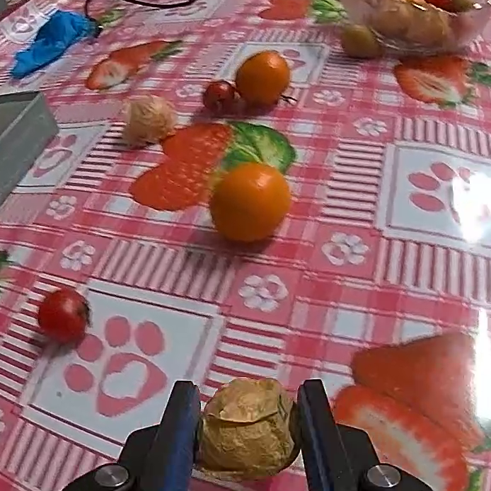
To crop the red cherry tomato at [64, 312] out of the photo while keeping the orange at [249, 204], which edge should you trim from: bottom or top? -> Bottom
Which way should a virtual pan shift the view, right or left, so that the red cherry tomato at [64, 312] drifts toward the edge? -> Right
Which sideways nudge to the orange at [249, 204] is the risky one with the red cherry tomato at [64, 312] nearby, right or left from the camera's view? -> Left
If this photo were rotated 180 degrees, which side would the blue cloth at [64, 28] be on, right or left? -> Right
